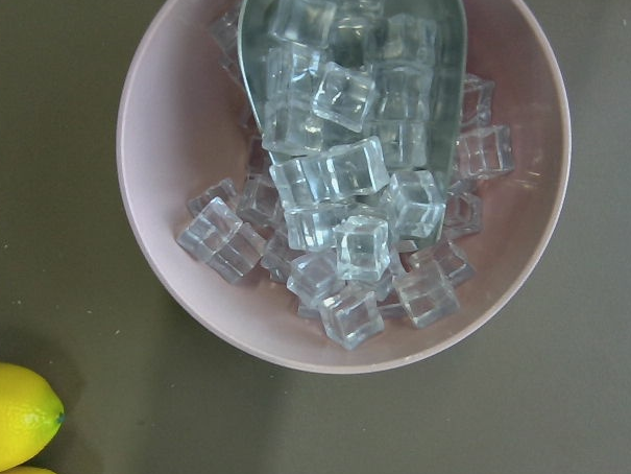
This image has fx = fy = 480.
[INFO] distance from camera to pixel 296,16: 22cm.
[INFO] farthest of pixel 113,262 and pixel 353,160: Pixel 113,262.
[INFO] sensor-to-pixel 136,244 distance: 33cm.
